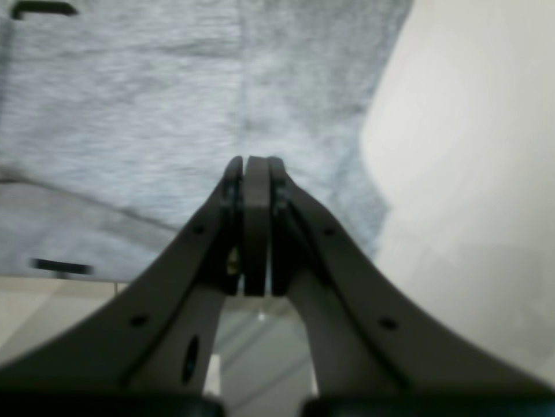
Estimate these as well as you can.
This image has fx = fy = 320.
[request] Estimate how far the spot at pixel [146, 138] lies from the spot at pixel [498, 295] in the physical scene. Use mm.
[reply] 272 millimeters.
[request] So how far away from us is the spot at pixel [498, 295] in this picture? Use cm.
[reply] 24.2 centimeters.
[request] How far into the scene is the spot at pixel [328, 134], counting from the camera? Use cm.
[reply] 20.8 centimeters.
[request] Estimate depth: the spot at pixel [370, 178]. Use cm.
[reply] 21.6 centimeters.
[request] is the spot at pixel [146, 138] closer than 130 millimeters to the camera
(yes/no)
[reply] No.
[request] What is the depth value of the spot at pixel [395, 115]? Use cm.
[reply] 21.2 centimeters.
